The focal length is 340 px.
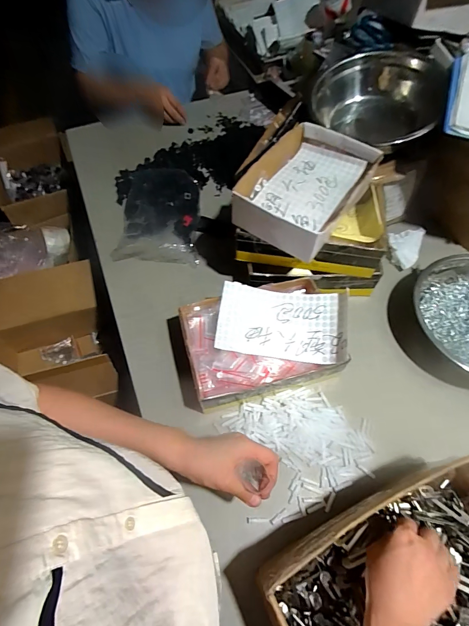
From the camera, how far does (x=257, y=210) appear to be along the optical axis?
0.500 meters

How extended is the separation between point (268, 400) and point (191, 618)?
0.302m

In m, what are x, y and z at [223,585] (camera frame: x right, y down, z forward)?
(-0.015, 0.362, 0.438)

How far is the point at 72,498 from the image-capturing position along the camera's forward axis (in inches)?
10.09

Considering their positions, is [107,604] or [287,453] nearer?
[107,604]

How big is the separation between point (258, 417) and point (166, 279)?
33.3 cm

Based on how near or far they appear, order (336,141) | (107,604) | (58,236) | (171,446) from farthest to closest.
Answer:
(58,236) > (336,141) > (171,446) > (107,604)

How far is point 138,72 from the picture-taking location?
94.0 centimetres

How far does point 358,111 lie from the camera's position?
0.707 m

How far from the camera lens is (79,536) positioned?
9.58 inches

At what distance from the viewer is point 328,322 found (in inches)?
22.21

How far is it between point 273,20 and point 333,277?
1007mm

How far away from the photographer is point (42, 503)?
0.766 ft

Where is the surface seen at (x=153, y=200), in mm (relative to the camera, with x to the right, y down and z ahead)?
(-179, -249, 755)

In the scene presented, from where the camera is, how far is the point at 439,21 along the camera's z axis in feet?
2.341

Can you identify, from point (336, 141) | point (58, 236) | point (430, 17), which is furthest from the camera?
point (58, 236)

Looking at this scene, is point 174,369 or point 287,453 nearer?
point 287,453

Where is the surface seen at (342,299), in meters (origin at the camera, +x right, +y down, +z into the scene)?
(0.182, -0.023, 0.563)

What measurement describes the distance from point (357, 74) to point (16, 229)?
1.017 metres

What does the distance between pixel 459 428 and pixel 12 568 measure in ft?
1.949

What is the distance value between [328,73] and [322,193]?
30.2cm

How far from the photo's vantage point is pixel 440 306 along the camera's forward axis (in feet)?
2.064

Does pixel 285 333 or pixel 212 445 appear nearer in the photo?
pixel 212 445
